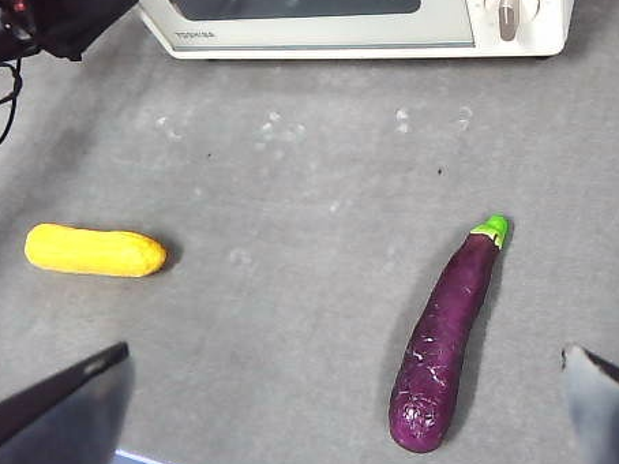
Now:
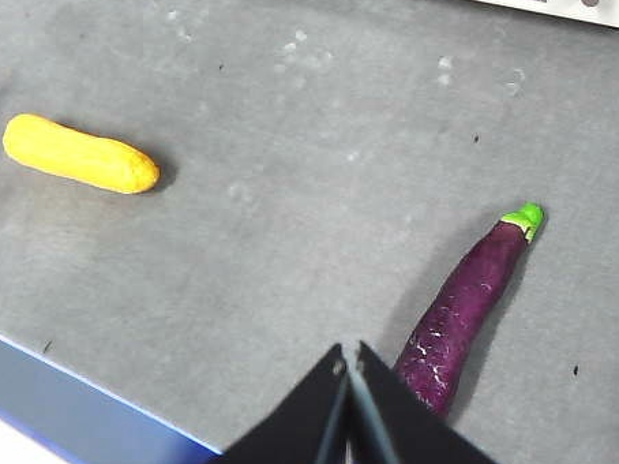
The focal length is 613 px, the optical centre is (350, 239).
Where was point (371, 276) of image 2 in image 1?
[367, 306]
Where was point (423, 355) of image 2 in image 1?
[420, 360]
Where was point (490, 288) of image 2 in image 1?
[470, 291]
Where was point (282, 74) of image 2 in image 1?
[263, 150]
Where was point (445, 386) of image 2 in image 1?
[444, 384]
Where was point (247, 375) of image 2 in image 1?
[268, 417]
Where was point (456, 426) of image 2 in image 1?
[464, 426]
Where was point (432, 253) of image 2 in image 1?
[418, 275]
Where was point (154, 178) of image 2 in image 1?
[162, 258]
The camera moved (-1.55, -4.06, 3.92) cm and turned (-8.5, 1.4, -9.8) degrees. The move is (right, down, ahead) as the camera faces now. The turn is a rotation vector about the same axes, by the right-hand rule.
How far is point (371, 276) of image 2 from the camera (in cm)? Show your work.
Match in image 1: (367, 306)
Lens distortion: small
Corrected for the turn = (367, 306) rotated by (8.5, -1.4, 9.8) degrees = (348, 216)
Shift in y = 216 − 276 = -60 px
Pixels from centre = 216 − 239 = -23 px
Depth = (focal length × move down − pixels from centre × move ahead) ÷ shift = (613 × (-4.06) − (-23) × 3.92) ÷ (-60) = (-2488.78 − (-90.16)) ÷ (-60) = -2398.62 ÷ (-60) = 40.0 cm
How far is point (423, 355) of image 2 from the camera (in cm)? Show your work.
Match in image 1: (420, 360)
Lens distortion: small
Corrected for the turn = (420, 360) rotated by (8.5, -1.4, 9.8) degrees = (390, 276)
Shift in y = 276 − 355 = -79 px
Pixels from centre = 276 − 239 = 37 px
Depth = (focal length × move down − pixels from centre × move ahead) ÷ shift = (613 × (-4.06) − 37 × 3.92) ÷ (-79) = (-2488.78 − 145.04) ÷ (-79) = -2633.82 ÷ (-79) = 33.3 cm
